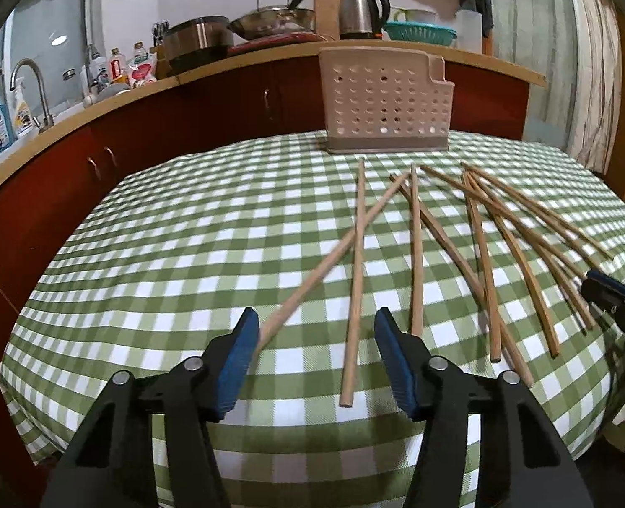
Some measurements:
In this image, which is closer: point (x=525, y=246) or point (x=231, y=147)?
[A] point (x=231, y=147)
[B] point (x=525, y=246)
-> B
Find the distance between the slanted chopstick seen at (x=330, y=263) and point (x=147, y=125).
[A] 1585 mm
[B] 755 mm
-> B
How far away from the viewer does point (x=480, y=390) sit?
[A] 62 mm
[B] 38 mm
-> A
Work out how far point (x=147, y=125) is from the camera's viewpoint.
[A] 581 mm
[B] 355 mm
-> A
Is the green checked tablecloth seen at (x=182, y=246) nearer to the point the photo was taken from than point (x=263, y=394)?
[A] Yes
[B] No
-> B
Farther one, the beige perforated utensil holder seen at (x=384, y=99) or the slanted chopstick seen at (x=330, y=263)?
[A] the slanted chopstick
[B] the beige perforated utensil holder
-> B
